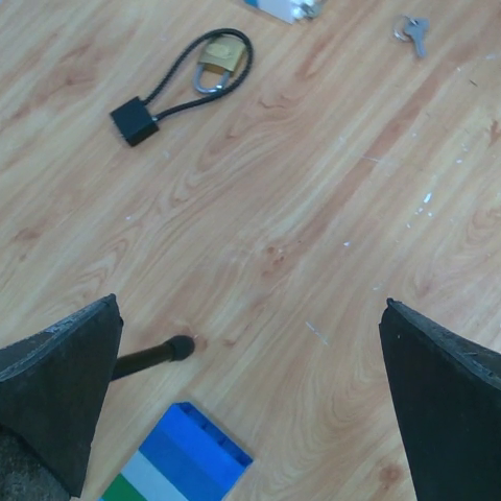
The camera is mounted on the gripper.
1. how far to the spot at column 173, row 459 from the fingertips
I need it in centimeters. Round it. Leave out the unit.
19
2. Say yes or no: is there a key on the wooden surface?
Yes
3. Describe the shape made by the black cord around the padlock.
A long, narrow loop
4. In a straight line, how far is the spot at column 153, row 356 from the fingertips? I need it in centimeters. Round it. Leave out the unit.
17
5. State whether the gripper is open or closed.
Open
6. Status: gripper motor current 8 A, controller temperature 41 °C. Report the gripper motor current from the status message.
The gripper motor current is 8 A.
